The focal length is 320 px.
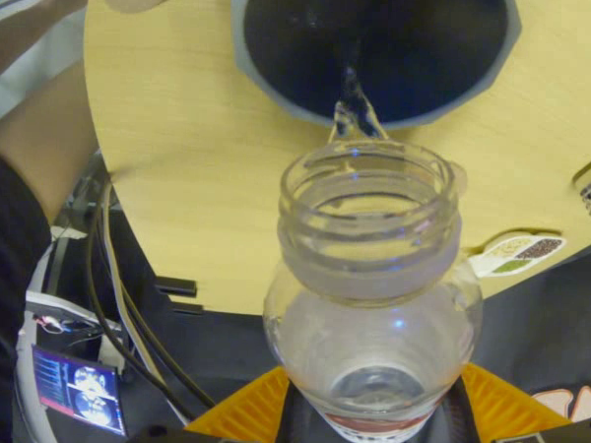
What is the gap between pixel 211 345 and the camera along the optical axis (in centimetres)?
79.4

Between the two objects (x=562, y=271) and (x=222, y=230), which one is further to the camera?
(x=562, y=271)

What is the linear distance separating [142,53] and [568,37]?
0.314m

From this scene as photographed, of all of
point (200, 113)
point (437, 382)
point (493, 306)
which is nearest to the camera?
point (437, 382)

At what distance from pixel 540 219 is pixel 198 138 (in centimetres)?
43.4

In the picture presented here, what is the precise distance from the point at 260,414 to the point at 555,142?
345 millimetres

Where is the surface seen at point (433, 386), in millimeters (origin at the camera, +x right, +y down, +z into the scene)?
(39, 58, 79)

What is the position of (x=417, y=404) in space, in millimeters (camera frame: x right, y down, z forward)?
(34, 66, 80)

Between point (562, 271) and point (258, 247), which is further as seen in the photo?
point (562, 271)

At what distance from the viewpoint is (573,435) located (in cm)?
4.2

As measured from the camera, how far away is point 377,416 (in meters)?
0.085

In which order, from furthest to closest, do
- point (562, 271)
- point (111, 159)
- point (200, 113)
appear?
point (562, 271), point (111, 159), point (200, 113)

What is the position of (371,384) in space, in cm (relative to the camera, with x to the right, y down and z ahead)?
(1.9, 5.4, 8.0)

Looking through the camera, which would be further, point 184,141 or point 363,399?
point 184,141

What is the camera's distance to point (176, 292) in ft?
1.754

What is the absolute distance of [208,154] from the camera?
287mm

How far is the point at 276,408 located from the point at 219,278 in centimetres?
45.9

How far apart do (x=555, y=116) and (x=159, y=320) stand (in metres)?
0.993

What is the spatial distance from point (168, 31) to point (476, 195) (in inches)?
13.92

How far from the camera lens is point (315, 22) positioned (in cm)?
15.0

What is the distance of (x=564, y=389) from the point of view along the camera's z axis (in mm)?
478

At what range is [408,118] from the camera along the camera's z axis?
11.2 centimetres

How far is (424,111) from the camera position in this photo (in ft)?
0.356
